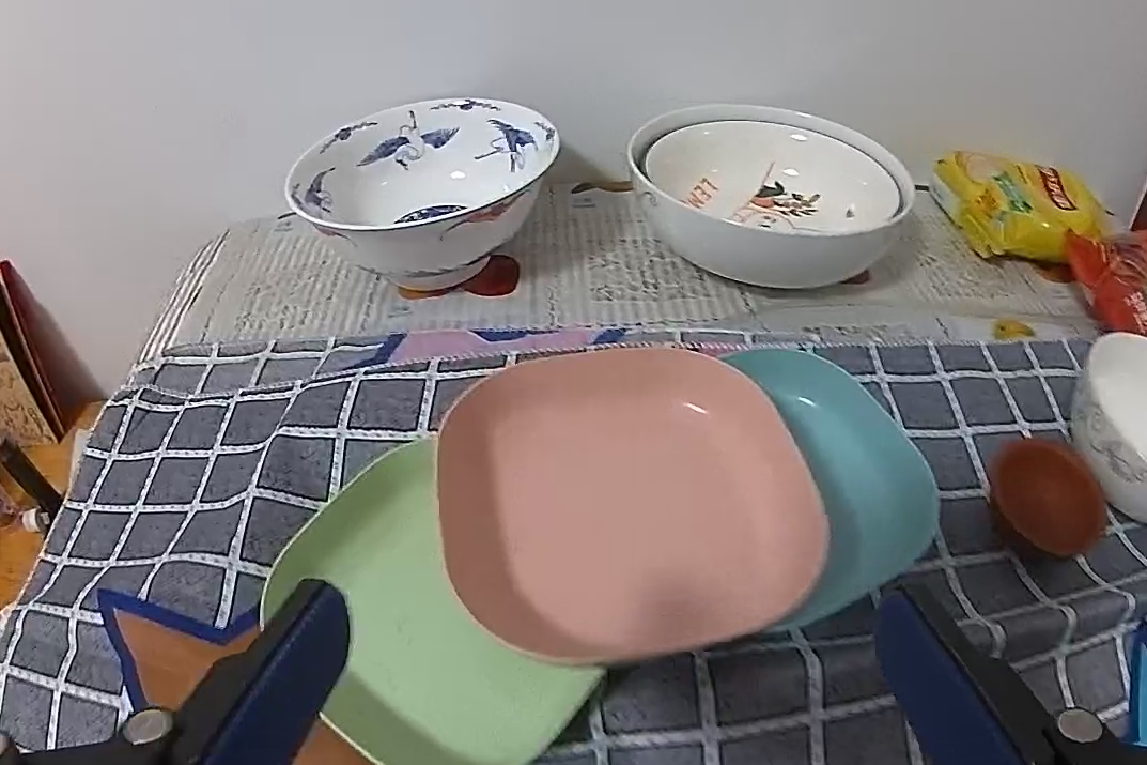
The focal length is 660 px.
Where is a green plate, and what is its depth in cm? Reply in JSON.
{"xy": [448, 708], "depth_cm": 23.9}
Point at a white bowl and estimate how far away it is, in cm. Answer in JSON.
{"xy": [423, 187], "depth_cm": 46.7}
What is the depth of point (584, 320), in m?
0.401
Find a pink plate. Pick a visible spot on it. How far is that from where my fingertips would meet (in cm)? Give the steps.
Where the fingertips would meet: pixel (611, 575), depth ≈ 13.1 cm
Pink plate: pixel (625, 501), depth ≈ 27.4 cm
Ahead = object depth − fingertip depth = 27.4 − 13.1 = 14.3 cm
Right of the fingertips ≈ 0.6 cm
Down from the fingertips ≈ 0.6 cm
Straight-line distance = √(ahead² + right² + down²) = √(14.3² + 0.6² + 0.6²) = 14.3 cm
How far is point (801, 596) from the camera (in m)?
0.215
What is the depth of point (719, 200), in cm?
47.9
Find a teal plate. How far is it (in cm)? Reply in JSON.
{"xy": [869, 472], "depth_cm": 30.8}
